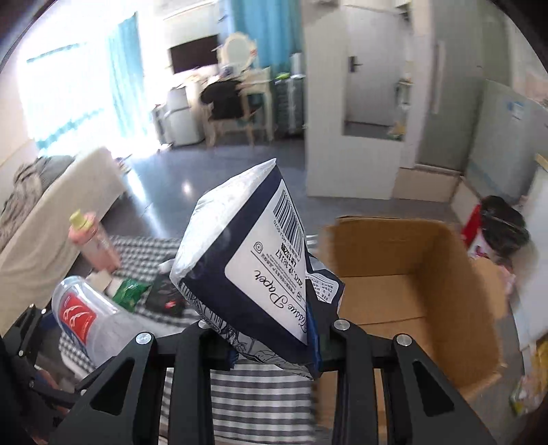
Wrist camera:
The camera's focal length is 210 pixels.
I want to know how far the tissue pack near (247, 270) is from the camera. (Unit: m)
0.065 meters.

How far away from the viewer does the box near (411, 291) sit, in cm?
34.9 centimeters.

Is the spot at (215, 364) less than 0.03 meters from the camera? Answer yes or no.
No.

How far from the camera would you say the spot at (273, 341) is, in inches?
2.7 inches.

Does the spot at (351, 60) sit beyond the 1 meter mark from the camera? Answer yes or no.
Yes.

